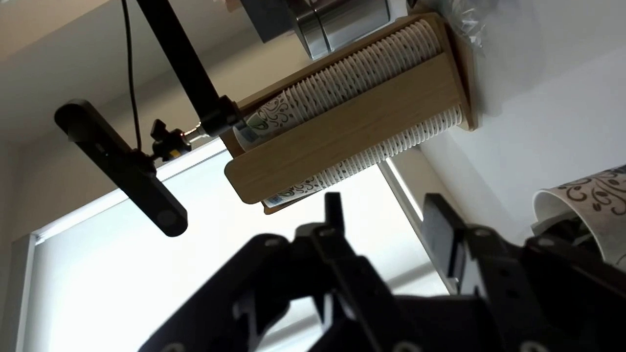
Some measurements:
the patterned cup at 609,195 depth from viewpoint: 30 cm
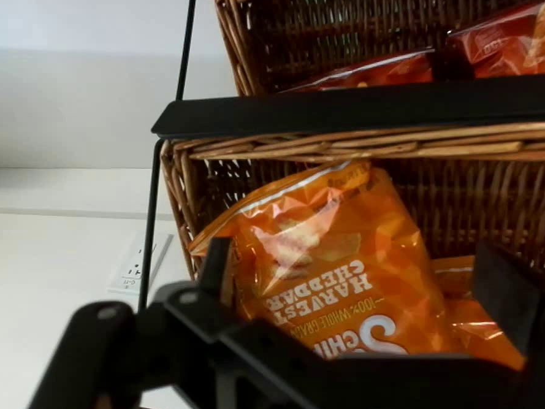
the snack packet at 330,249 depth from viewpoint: 25 cm
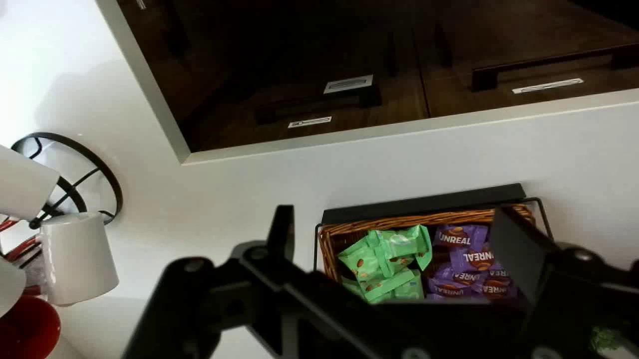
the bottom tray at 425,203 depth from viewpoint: 53 cm
